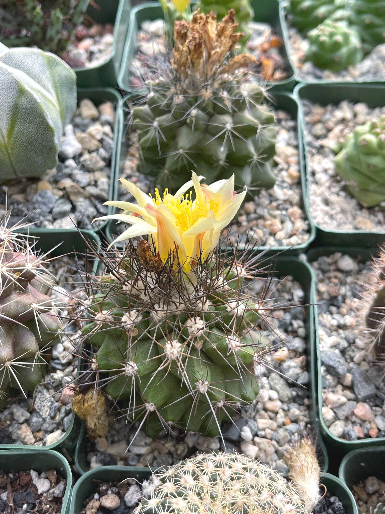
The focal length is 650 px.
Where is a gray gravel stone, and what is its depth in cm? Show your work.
Pixel: (362, 384)
Opposite edges: (354, 365), (368, 399)
Size in pixels = √((368 − 354)² + (399 − 365)²) = 37 px
Real size ≈ 1.2 cm
Depth = focal length × real size ÷ size in pixels = 650 × 1.2 ÷ 37 = 21.1 cm
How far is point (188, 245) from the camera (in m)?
0.171
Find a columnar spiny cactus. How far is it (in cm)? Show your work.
Pixel: (206, 112)
Opposite edges: (196, 11), (209, 183)
Size in pixels = √((209 − 196)² + (183 − 11)²) = 172 px
Real size ≈ 5.8 cm
Depth = focal length × real size ÷ size in pixels = 650 × 5.8 ÷ 172 = 21.9 cm
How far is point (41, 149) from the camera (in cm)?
22.2
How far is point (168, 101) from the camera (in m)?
0.222
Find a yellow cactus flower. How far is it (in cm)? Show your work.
Pixel: (179, 217)
Opposite edges: (97, 218), (236, 212)
Size in pixels = √((236 − 97)² + (218 − 212)²) = 139 px
Real size ≈ 3.6 cm
Depth = focal length × real size ÷ size in pixels = 650 × 3.6 ÷ 139 = 16.8 cm
